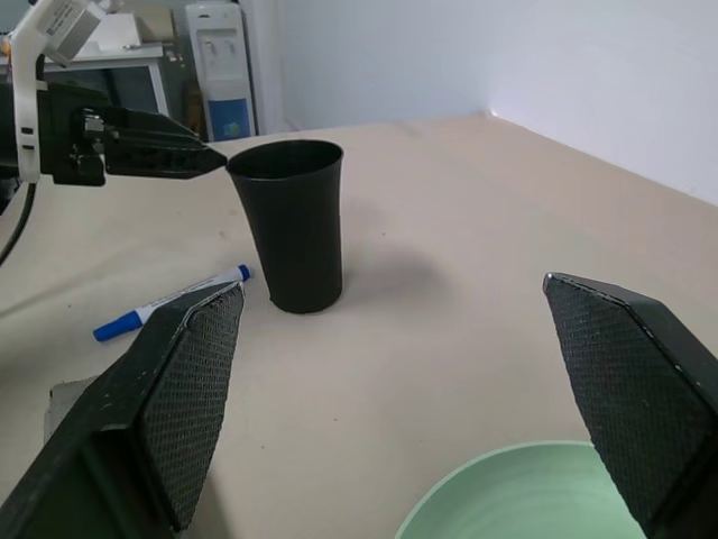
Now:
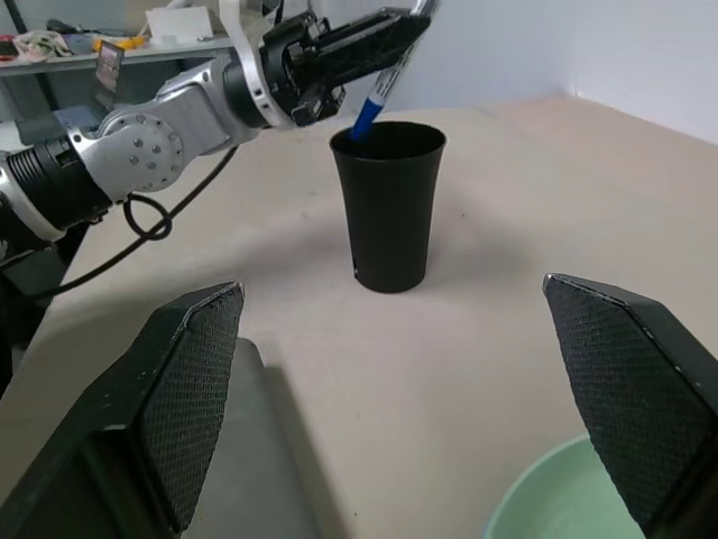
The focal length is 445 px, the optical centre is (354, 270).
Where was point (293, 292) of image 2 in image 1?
hidden
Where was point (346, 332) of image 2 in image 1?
[259, 357]
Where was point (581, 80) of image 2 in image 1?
[497, 100]
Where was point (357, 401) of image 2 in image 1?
[267, 428]
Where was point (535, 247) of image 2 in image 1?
[449, 263]
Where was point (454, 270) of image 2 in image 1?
[371, 287]
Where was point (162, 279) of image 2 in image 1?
[64, 306]
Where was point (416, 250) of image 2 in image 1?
[331, 270]
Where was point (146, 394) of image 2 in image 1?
on the gripper
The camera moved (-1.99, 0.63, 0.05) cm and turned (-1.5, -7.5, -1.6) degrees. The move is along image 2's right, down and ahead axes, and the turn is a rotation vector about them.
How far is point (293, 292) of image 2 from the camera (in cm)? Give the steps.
Same point in image 1: hidden, so can't triangulate
Estimated depth ≈ 34.8 cm
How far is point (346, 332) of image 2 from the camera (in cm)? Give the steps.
Same point in image 1: (259, 357)
Lens distortion: small
Corrected for the turn = (259, 357) rotated by (1.5, 7.5, 1.6) degrees = (317, 342)
Shift in x = 317 - 346 = -29 px
Pixels from centre = 317 - 354 = -37 px
Depth = (focal length * move right - pixels from centre * move ahead) / shift = (445 * (-1.99) - (-37) * 0.05) / (-29) = (-885.55 - (-1.85)) / (-29) = -883.7 / (-29) = 30.5 cm
